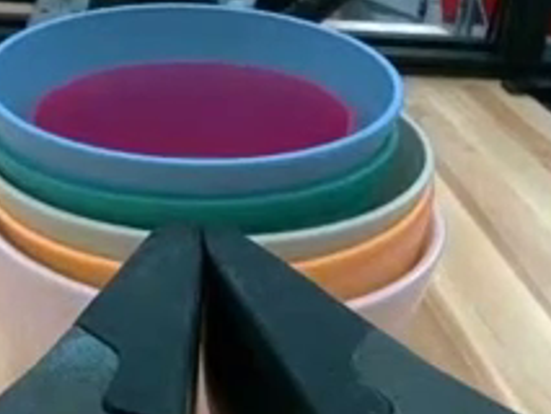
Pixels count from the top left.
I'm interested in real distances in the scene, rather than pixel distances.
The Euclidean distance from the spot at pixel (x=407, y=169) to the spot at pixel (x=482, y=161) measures 0.343 m.
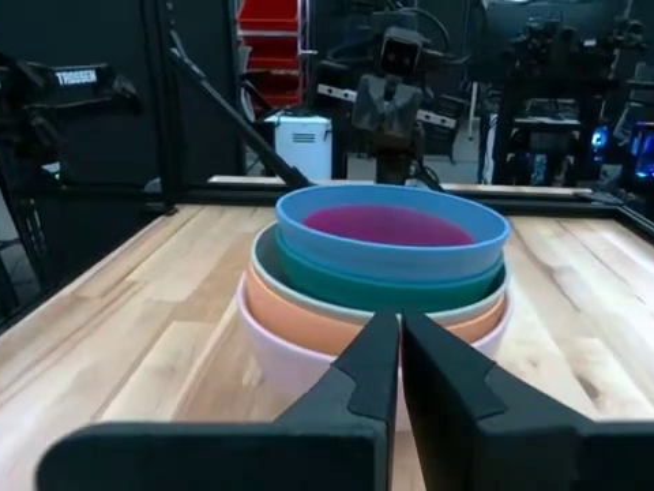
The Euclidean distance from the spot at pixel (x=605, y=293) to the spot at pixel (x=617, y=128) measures 3.773 m.
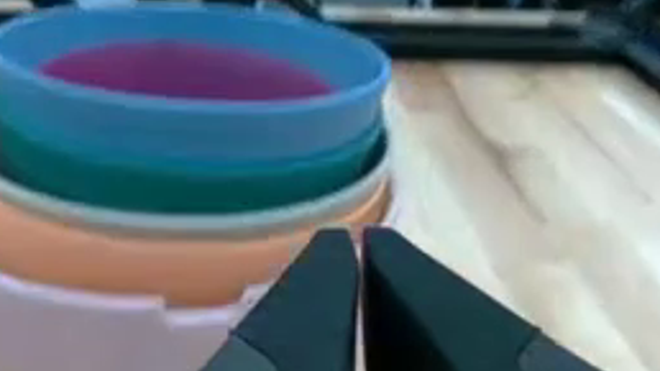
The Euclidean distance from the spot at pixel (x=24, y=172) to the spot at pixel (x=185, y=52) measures 0.123 m.
